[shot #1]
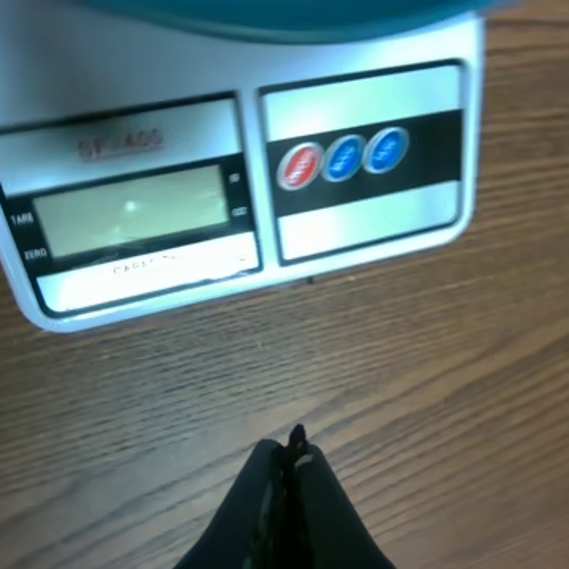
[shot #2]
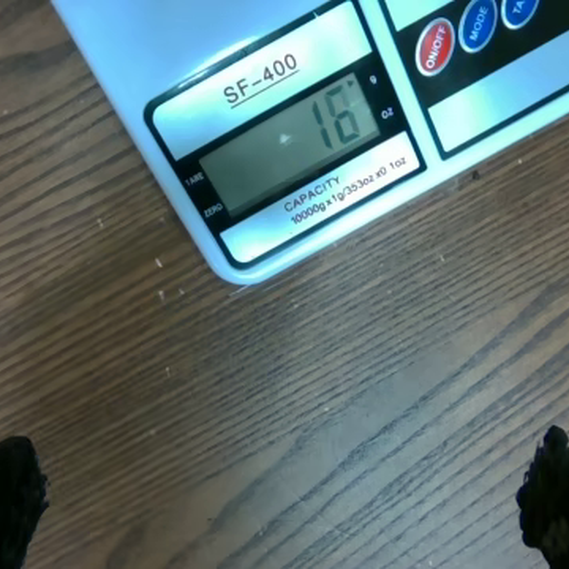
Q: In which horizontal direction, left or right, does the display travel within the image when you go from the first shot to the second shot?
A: Right
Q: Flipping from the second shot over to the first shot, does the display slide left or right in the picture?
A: Left
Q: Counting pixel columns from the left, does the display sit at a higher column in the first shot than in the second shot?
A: No
